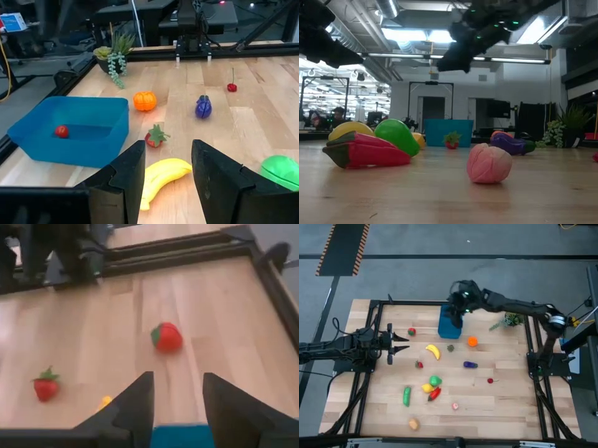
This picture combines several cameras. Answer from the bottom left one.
[request] Confirm or deny: the red-and-green fruit located at x=167, y=336 is wider than 0.02 meters. True or false?
[reply] True.
[request] What depth does the camera see the red-and-green fruit located at x=167, y=336 at?
[reply] 0.345 meters.
